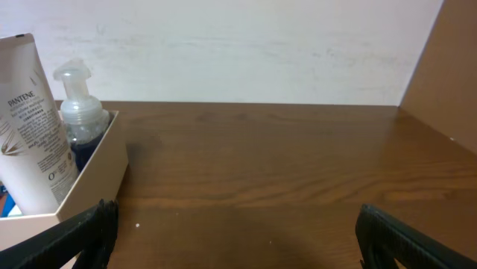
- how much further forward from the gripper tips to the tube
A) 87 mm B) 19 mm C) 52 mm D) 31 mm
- A) 87 mm
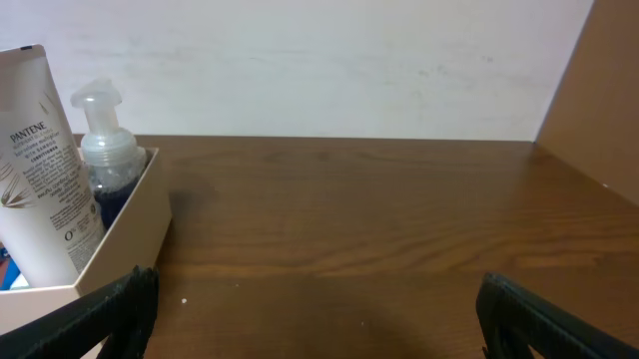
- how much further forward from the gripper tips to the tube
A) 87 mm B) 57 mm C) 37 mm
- A) 87 mm
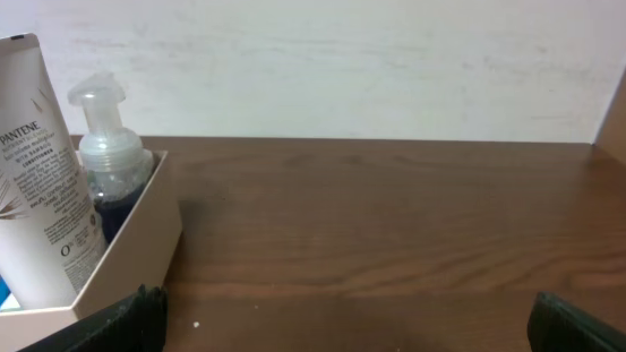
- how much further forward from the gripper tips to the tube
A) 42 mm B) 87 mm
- B) 87 mm
